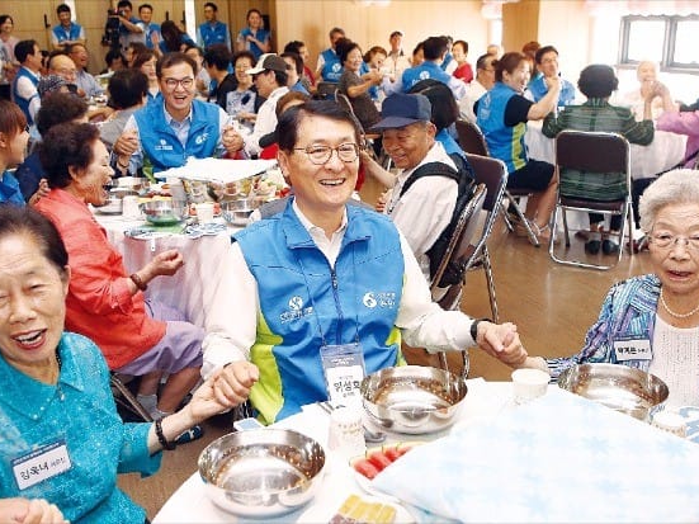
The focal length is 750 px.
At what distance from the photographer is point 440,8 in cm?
1302

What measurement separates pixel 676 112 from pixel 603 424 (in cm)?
502

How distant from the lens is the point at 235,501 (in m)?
1.24

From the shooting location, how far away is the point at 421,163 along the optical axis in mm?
3260

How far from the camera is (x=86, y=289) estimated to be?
2.61 m

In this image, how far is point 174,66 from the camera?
4170 millimetres

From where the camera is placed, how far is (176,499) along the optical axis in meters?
1.31

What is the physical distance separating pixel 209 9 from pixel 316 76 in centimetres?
313

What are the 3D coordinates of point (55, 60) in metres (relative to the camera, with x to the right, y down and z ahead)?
(-2.54, -1.74, 6.43)

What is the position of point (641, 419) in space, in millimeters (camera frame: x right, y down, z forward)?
(577, 311, 1502)

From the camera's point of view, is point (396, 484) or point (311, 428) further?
point (311, 428)

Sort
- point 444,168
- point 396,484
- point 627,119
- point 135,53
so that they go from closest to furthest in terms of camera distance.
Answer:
point 396,484 → point 444,168 → point 627,119 → point 135,53

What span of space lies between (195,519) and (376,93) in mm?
8805

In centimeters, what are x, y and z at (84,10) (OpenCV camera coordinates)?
(-470, -445, 1324)

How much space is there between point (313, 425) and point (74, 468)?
1.60 ft

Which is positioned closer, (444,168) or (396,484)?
(396,484)

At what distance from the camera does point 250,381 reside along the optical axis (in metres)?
1.61

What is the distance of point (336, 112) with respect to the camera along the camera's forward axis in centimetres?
202

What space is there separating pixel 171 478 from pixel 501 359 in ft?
5.15

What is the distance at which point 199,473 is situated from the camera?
1.35m

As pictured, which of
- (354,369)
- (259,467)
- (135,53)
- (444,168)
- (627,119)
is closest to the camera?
(259,467)

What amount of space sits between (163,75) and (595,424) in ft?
11.7

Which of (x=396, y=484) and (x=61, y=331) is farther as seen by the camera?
(x=61, y=331)
